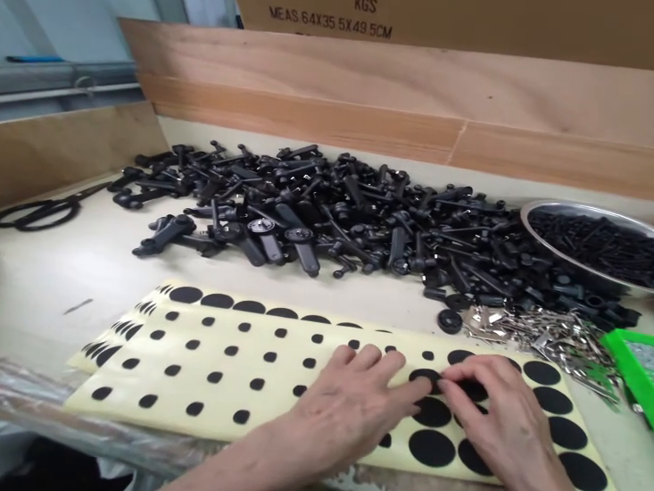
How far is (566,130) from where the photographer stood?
0.394 m

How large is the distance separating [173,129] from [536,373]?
0.921m

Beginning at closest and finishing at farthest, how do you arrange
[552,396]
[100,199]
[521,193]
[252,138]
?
[552,396] < [521,193] < [100,199] < [252,138]

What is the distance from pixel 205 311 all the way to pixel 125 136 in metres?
0.578

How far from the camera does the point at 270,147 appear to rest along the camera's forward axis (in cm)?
63.5

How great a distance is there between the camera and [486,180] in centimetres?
51.9

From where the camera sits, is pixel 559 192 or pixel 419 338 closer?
pixel 419 338

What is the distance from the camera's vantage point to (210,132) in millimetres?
665

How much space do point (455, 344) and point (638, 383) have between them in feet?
0.629

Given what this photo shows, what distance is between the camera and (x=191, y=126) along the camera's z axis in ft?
2.204

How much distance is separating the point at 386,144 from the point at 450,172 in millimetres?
153

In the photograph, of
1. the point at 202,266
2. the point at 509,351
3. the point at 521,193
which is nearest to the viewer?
the point at 509,351

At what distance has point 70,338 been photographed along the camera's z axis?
355mm

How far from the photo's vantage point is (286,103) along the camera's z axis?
540mm

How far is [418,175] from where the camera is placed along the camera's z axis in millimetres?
563

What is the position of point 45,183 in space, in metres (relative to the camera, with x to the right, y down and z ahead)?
(-0.505, -0.155, 0.557)

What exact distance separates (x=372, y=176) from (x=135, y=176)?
50.4cm

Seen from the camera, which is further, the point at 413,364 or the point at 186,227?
the point at 186,227

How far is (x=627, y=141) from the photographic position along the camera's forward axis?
14.51 inches

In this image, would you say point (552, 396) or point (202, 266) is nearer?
point (552, 396)

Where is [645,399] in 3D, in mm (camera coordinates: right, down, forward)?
(333, 211, 278)

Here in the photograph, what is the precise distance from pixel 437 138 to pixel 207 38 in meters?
0.486

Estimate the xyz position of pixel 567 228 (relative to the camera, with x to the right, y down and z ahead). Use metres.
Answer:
(0.473, -0.046, 0.491)
